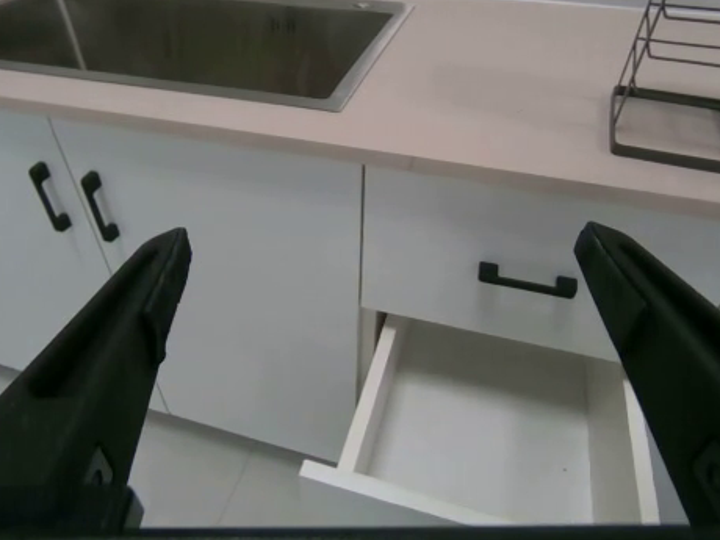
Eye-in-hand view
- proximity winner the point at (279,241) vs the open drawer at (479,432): the point at (279,241)
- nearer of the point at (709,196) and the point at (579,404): the point at (709,196)
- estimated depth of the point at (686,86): 64.7 centimeters
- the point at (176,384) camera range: 91.0 centimeters
